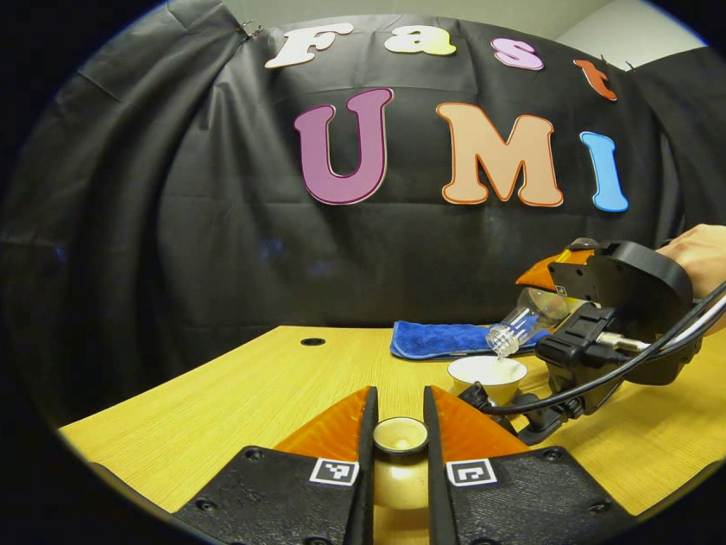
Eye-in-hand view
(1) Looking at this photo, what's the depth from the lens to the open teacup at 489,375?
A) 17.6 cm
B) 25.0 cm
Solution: B) 25.0 cm
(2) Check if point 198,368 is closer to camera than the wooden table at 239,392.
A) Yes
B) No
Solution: B) No
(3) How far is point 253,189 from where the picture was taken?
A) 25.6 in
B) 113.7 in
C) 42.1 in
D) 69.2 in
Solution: A) 25.6 in
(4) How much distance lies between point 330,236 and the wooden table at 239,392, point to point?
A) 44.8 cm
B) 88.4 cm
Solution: A) 44.8 cm
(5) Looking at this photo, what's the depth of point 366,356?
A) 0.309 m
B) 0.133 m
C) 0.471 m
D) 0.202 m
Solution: C) 0.471 m
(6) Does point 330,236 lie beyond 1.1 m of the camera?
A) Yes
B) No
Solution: B) No
